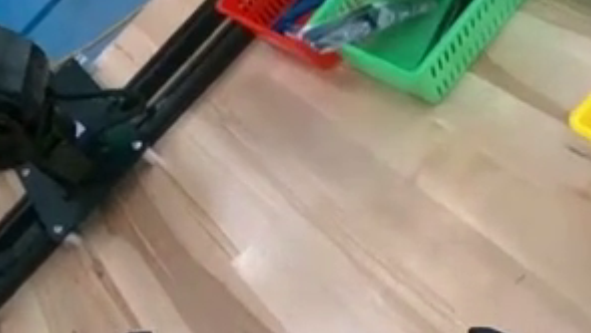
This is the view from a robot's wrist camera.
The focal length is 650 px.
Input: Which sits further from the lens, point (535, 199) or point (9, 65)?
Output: Point (9, 65)
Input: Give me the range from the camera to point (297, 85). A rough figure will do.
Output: 566 mm
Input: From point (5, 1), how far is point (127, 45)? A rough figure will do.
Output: 2807 mm
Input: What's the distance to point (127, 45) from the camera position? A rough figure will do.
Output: 727 mm
